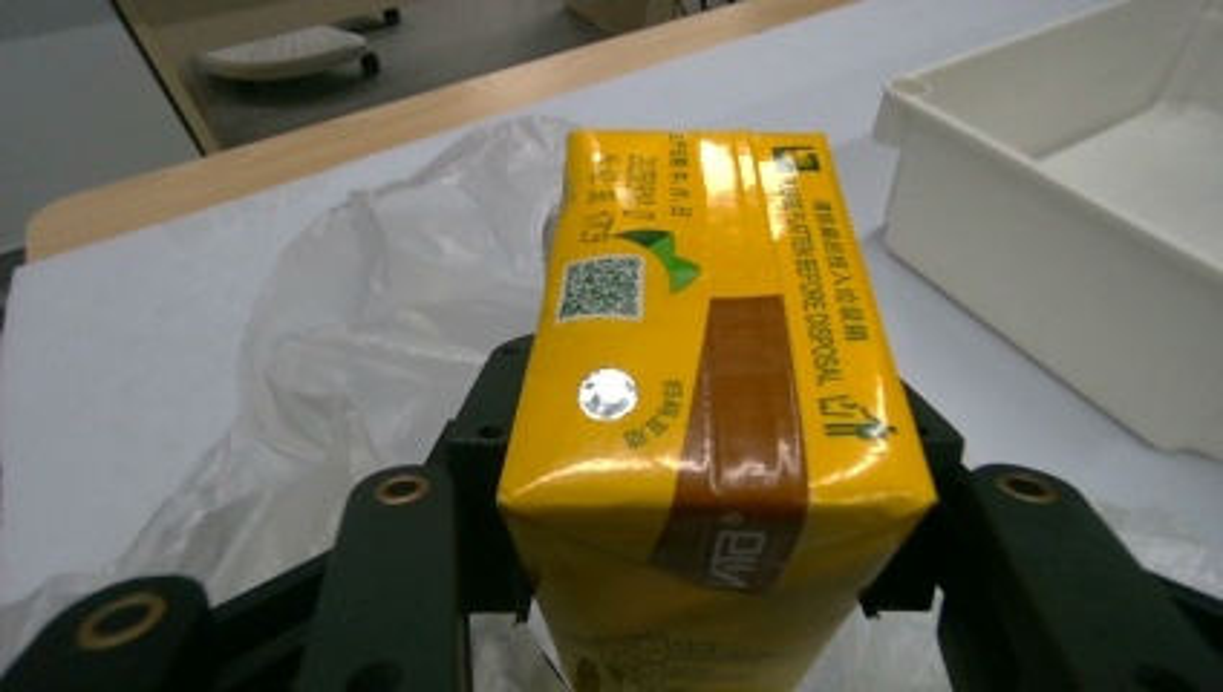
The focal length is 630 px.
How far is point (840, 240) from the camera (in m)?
0.08
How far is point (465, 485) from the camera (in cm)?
7.7
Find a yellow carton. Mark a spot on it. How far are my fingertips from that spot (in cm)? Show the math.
Where the fingertips would meet: at (665, 387), depth ~ 11.4 cm
Yellow carton: at (708, 376), depth ~ 7.0 cm
Ahead = object depth - fingertip depth = 7.0 - 11.4 = -4.4 cm
Right of the fingertips ~ 0.1 cm
Down from the fingertips ~ -0.4 cm
Total distance = sqrt(ahead**2 + right**2 + down**2) = sqrt((-4.4)**2 + 0.1**2 + (-0.4)**2) = 4.4 cm
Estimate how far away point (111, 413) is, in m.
0.26
